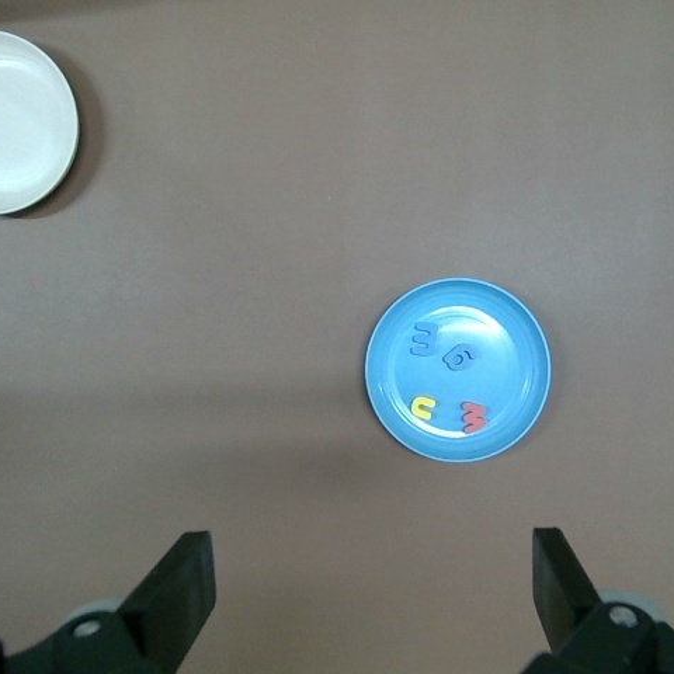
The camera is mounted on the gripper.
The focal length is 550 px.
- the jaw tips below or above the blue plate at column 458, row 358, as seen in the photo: below
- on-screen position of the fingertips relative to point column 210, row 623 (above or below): above
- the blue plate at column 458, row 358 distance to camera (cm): 60
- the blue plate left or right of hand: right
